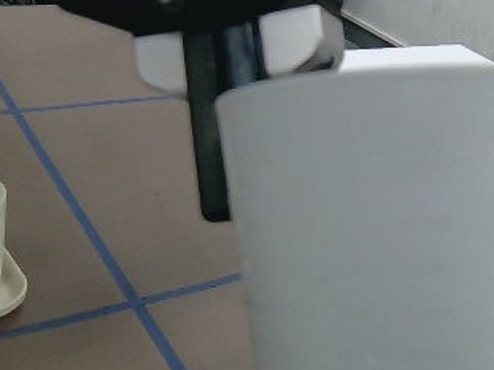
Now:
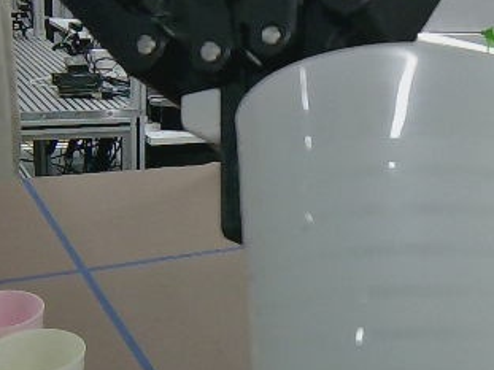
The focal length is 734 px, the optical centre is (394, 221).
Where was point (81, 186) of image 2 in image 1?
[15, 20]
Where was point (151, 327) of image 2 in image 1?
[87, 175]
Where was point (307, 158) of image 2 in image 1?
moved
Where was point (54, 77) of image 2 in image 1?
out of view
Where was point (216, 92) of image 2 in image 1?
moved
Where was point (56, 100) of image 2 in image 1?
out of view
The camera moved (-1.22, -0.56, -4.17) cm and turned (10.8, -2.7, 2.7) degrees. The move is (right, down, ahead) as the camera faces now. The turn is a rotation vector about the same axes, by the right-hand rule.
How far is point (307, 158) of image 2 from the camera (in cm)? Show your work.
In image 1: it moved, so can't triangulate
Depth ≈ 15.3 cm
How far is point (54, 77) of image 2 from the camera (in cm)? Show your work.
In image 1: out of view, so can't triangulate
Depth ≈ 205.1 cm
